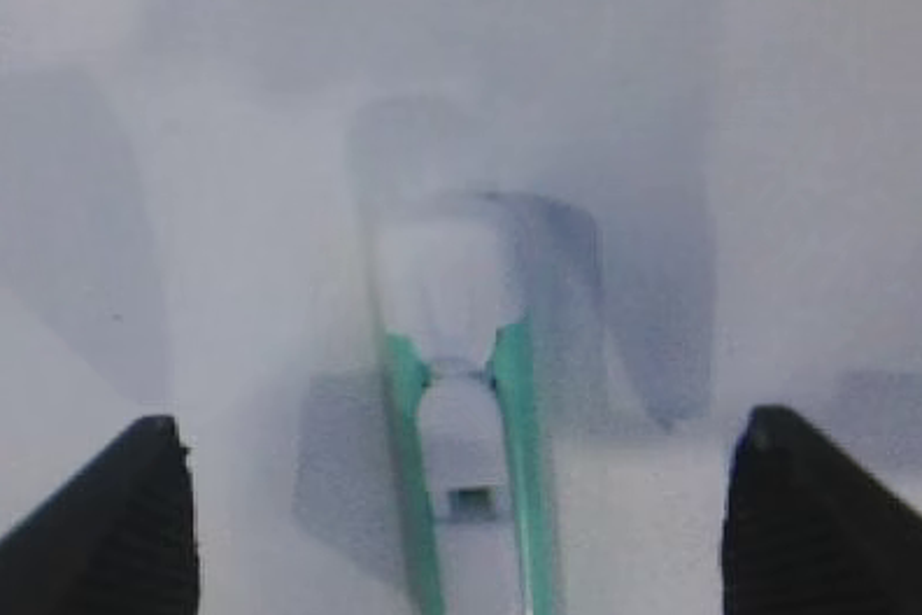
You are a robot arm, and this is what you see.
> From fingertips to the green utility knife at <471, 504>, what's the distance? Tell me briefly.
Estimated at 0.008 m.
